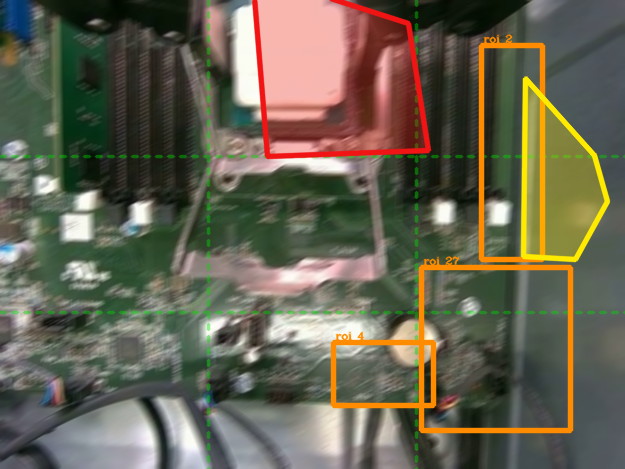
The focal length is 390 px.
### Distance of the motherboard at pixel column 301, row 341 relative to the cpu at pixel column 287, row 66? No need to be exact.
0.11m

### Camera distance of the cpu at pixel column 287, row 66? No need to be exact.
0.15m, roughly.

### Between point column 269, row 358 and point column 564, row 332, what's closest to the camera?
Point column 564, row 332 is the nearer one.

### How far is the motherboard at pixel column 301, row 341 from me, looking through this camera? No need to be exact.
I'd estimate 0.17m.

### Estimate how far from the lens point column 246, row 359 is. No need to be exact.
Around 0.16m.

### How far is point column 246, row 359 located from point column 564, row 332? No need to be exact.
Around 0.12m, point to point.

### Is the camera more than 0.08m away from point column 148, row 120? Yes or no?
Yes.

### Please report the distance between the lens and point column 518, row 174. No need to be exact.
0.16m, roughly.

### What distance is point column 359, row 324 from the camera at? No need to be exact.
0.16m from the camera.

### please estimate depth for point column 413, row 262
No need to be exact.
Depth: 0.16m.

